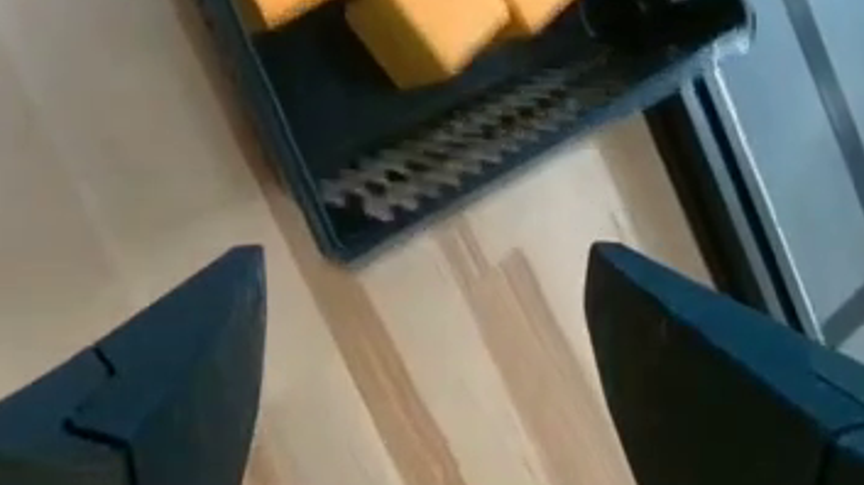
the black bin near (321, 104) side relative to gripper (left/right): left
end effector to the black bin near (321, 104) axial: 12.6 cm
